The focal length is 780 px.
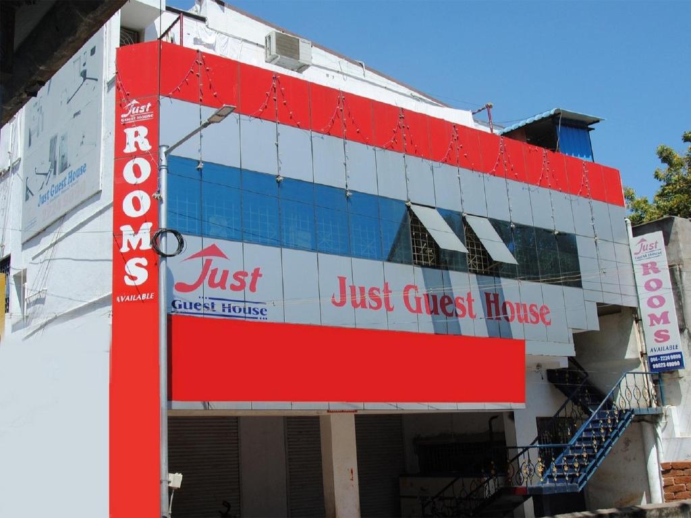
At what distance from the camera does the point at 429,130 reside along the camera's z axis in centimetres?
2119

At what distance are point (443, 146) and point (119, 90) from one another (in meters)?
8.92

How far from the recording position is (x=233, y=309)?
16.1 meters

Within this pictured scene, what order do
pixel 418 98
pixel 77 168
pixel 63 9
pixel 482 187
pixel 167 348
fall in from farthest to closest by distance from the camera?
pixel 418 98
pixel 482 187
pixel 77 168
pixel 167 348
pixel 63 9

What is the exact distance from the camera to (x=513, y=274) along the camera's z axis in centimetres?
2173

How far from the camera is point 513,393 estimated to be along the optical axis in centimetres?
2044

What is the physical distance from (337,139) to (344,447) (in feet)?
25.0

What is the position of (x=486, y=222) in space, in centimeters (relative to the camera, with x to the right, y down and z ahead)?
(389, -100, 2147)

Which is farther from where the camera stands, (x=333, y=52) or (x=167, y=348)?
(x=333, y=52)

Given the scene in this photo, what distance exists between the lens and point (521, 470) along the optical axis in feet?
73.0

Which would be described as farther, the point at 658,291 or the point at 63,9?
the point at 658,291

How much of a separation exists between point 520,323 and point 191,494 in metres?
10.0

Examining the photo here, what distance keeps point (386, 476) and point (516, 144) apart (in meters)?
11.3

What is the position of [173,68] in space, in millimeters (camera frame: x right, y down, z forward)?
(-3681, -4070, 16562)

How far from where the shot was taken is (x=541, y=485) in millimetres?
19984

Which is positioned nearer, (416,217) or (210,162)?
(210,162)

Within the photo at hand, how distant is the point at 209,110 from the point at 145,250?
11.6 ft

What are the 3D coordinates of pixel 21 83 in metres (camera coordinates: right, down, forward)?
(-3.71, -2.01, 8.87)

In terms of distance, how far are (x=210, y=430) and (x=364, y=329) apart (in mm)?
6262

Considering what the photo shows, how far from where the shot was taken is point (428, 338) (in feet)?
61.5

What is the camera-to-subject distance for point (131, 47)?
16453mm

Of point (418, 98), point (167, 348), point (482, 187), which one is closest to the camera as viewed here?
point (167, 348)

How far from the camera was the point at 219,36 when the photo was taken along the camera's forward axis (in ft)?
68.7
